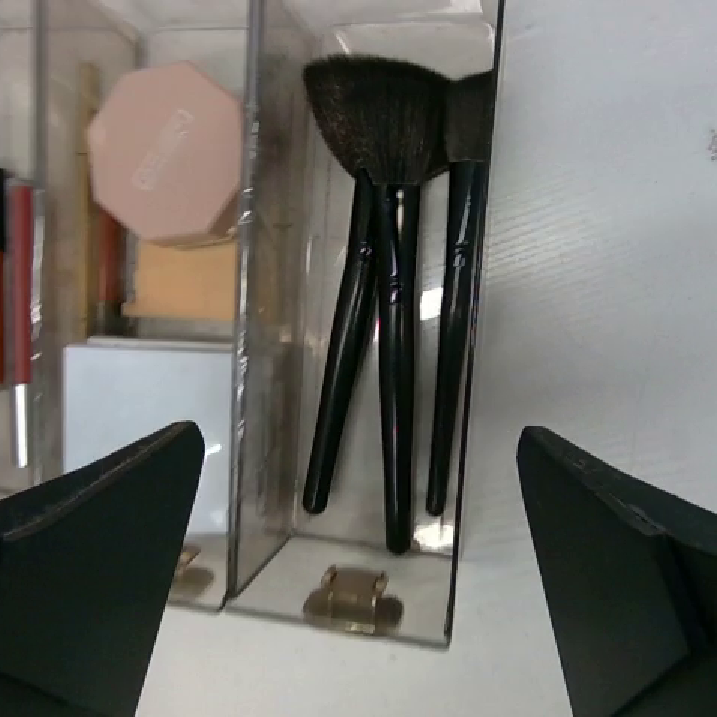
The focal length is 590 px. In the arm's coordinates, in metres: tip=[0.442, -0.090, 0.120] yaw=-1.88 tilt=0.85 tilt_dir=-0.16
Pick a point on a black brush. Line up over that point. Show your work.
Black brush: pixel (468, 116)
Where the gripper would land: (405, 400)
Offset right in the image ≈ 0.024 m
Offset up in the image ≈ 0.113 m
Image right, in the arm's axes = (cos(yaw), sin(yaw)) = (cos(-1.88), sin(-1.88)) = (-0.304, -0.953)
Image up, in the arm's axes = (-sin(yaw), cos(yaw)) = (0.953, -0.304)
Move = offset right * image right + offset up * image up = 0.024 * (-0.304, -0.953) + 0.113 * (0.953, -0.304) = (0.100, -0.057) m
Goal = tip + move = (0.442, -0.090) + (0.100, -0.057) = (0.542, -0.147) m
Length of the move = sqrt(0.100^2 + (-0.057)^2) = 0.115 m
Lined up to begin with (within 0.02 m)? 0.115 >= 0.02, so no
